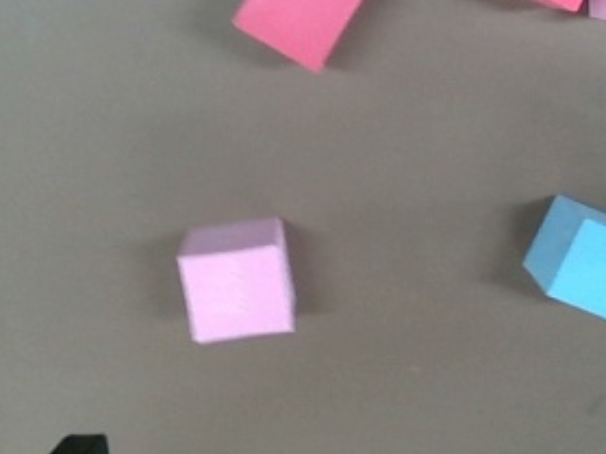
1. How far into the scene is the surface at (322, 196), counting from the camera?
23.6 in
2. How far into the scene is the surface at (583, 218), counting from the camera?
21.5 in
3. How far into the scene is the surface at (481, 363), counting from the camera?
25.2 in
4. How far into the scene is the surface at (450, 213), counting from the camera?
23.8 in
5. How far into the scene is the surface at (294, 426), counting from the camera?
25.6 in
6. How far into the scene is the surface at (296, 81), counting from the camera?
22.6 in
